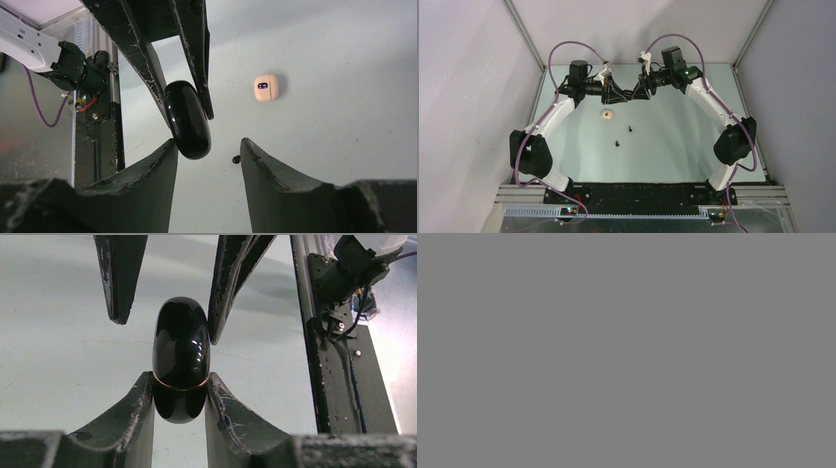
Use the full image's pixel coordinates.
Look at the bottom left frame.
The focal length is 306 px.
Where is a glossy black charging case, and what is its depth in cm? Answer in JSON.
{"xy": [180, 361], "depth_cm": 11.6}
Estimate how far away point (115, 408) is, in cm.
9.6
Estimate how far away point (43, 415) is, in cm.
37.0
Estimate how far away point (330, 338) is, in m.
0.534
